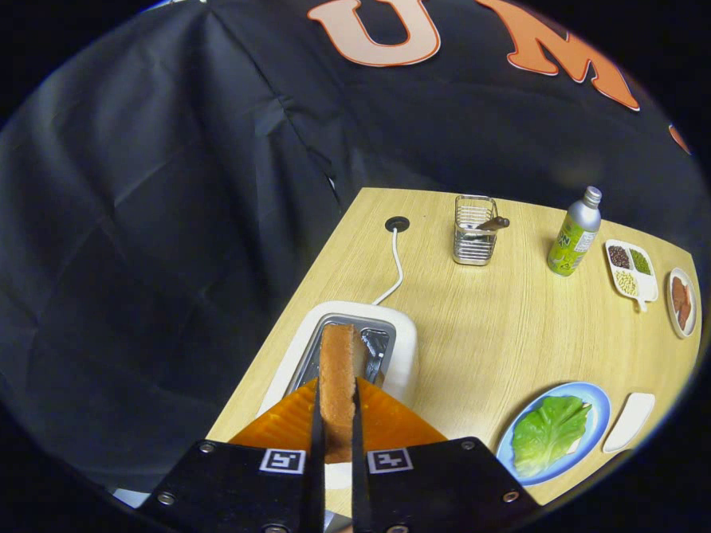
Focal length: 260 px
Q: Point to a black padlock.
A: not visible
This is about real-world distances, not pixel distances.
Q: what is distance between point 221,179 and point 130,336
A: 56.9 cm
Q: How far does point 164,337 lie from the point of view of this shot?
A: 53.2 cm
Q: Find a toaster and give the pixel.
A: 407,338
